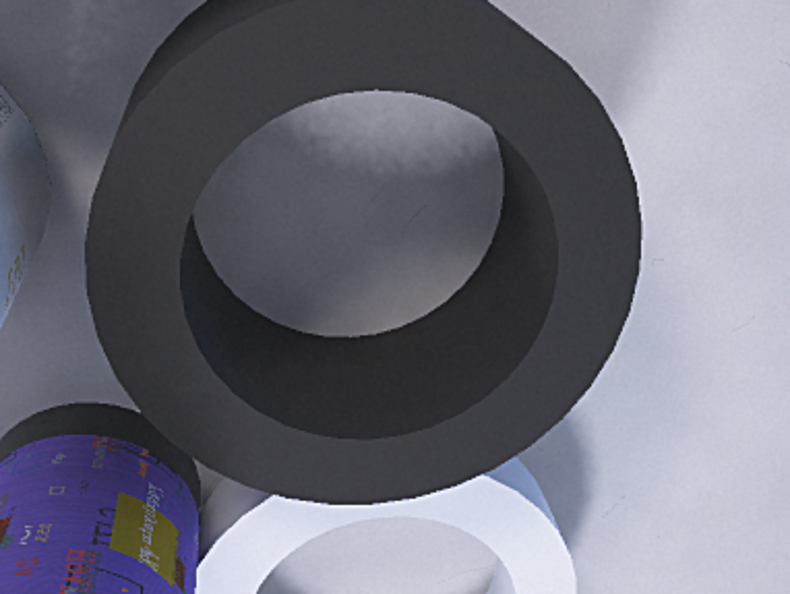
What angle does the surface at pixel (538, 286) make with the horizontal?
90 deg
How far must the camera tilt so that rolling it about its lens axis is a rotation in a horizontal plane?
27 deg
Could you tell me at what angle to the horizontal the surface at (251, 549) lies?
0 deg
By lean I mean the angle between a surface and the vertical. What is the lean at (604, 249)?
90 deg
